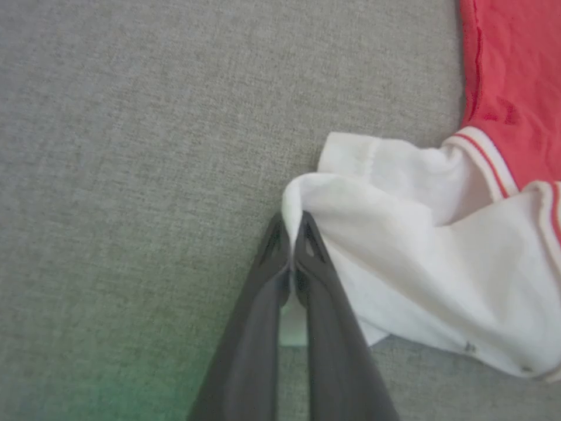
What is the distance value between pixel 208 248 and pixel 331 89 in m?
0.084

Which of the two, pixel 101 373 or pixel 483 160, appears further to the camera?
pixel 483 160

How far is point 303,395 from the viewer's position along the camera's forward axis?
92mm

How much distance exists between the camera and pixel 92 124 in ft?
0.324

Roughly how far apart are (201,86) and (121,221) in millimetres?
59

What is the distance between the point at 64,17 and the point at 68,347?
0.408 feet

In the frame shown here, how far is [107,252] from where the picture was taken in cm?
8.9

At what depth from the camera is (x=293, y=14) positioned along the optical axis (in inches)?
5.11

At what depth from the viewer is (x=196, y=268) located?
9.3 cm

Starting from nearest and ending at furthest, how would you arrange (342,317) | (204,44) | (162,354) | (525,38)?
(342,317), (162,354), (204,44), (525,38)

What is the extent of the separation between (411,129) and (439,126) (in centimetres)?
1.5

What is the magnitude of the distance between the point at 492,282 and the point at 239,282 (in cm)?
8.3

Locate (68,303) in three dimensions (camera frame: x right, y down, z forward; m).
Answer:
(-0.063, 0.028, 0.084)

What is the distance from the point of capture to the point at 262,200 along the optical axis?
0.102 metres

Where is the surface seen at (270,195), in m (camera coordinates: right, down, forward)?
(-0.004, -0.006, 0.104)

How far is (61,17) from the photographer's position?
109 mm

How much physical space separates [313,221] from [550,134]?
129 mm

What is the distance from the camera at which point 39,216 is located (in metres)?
0.088

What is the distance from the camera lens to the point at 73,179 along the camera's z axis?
0.093m

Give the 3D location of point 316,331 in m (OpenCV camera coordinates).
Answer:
(0.008, 0.027, 0.065)

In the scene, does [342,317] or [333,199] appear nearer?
[342,317]

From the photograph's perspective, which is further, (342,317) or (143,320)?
(143,320)

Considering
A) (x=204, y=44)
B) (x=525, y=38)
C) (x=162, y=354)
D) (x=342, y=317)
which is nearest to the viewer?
(x=342, y=317)
